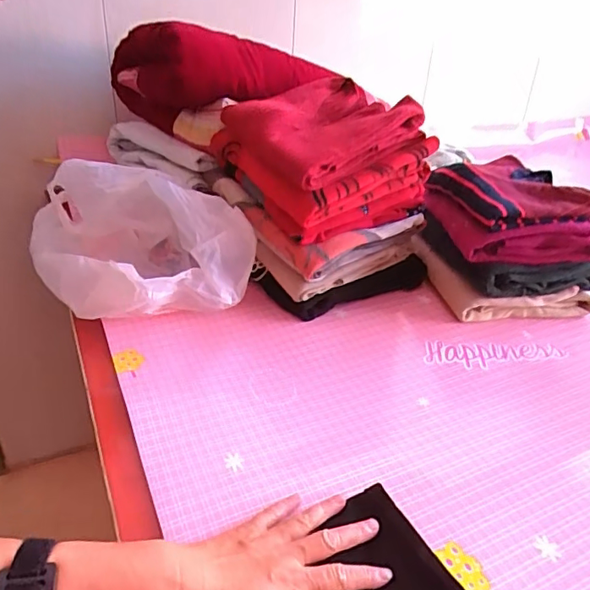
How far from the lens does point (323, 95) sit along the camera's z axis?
0.773m

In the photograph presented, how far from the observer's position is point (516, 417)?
58.4cm

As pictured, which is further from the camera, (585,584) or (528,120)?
(528,120)

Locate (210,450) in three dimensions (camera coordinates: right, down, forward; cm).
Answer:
(-8.5, 15.8, 52.5)

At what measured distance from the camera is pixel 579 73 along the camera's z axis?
161.2 cm

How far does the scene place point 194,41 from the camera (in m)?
0.780

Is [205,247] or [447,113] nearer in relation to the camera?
[205,247]

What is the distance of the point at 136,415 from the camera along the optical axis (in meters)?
0.559

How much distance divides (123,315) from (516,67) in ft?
4.645

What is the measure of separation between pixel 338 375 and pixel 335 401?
0.154 feet

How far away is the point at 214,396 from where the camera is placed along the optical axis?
592 mm

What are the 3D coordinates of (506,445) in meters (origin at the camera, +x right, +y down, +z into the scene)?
(0.224, 0.159, 0.548)

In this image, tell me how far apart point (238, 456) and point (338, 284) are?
0.299 meters

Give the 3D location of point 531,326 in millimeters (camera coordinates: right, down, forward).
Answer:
(343, 46, 751)

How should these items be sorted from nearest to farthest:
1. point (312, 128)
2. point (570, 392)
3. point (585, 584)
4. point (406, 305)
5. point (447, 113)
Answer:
1. point (585, 584)
2. point (570, 392)
3. point (312, 128)
4. point (406, 305)
5. point (447, 113)

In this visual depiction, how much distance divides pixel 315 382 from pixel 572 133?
145.4 cm

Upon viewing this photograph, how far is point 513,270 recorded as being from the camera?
70.1 centimetres

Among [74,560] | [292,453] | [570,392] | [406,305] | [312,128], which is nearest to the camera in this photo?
[74,560]

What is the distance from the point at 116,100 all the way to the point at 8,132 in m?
0.499

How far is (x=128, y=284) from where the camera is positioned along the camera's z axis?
65.5cm

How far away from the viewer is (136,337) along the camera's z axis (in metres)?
0.680

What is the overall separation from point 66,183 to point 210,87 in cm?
26.7

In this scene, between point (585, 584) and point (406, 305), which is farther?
point (406, 305)
